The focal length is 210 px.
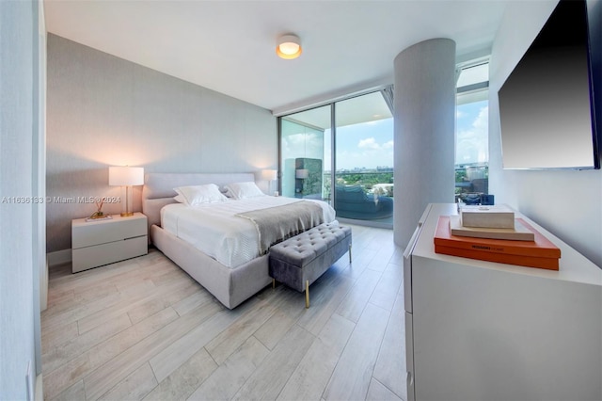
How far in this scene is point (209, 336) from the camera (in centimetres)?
142

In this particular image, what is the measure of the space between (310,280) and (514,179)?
177 centimetres

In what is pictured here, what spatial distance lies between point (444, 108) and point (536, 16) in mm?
1389

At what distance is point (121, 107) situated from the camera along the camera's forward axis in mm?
2941

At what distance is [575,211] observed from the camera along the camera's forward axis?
0.87m

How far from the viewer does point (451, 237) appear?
2.38ft

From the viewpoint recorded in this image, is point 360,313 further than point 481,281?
Yes

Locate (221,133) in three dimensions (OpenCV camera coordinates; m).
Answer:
(-1.57, -1.32, 4.14)

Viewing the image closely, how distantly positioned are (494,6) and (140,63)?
4.35 m

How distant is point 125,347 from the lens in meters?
1.33

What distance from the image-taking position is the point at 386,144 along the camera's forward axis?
3787mm

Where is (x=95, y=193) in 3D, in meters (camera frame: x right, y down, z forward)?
(-2.73, -0.09, 2.79)

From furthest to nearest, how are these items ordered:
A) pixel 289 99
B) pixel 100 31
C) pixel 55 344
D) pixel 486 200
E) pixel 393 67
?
pixel 289 99 > pixel 393 67 > pixel 100 31 > pixel 486 200 > pixel 55 344

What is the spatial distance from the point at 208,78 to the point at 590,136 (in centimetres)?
415

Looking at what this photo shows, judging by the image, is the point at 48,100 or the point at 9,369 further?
the point at 48,100

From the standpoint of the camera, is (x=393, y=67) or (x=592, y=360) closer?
(x=592, y=360)

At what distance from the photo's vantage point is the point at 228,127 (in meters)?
4.24

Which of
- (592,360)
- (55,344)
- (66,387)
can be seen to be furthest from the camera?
(55,344)

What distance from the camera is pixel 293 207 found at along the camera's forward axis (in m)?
2.59

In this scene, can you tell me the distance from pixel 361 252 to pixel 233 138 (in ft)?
11.0

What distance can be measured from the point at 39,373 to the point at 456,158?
4346 millimetres

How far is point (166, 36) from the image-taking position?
2.46 meters

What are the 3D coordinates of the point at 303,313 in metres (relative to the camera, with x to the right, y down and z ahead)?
(0.02, 0.89, 1.65)
